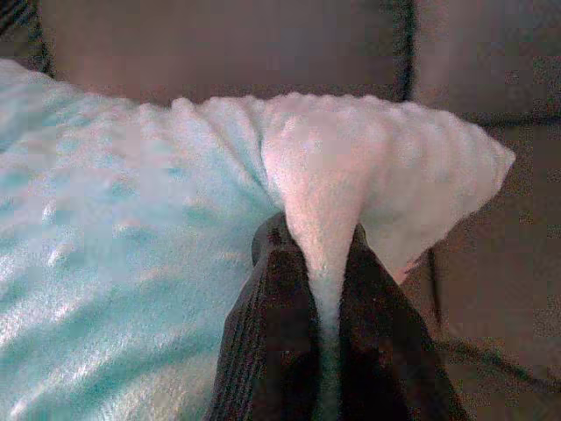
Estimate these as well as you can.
Question: the depth at the spot at [326, 204] in inches?
Answer: 3.2

Question: Does the spot at [399, 232] appear closer to the camera than the spot at [374, 165] in this picture? (yes/no)
Answer: No.

Question: distance from camera to the spot at [176, 309] in inches?
Answer: 3.3

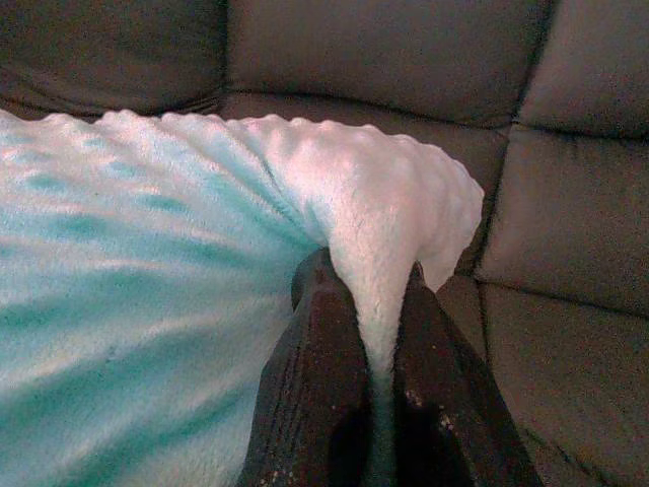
Question: the depth at the spot at [562, 186] in inches?
Answer: 25.1

Question: Does the spot at [523, 320] appear closer to the camera than the spot at [336, 366] in this picture? (yes/no)
Answer: No.

Question: distance from camera to the spot at [166, 447] in inches?
Answer: 2.9

